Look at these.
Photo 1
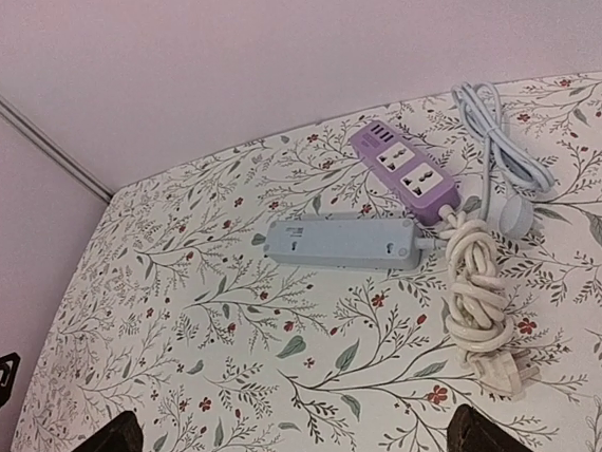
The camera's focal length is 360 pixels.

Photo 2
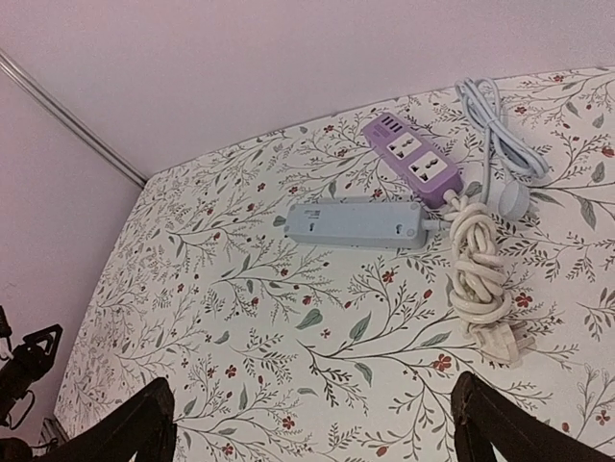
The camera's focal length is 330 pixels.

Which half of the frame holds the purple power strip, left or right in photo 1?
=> Right.
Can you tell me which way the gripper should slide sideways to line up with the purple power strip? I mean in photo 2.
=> Right.
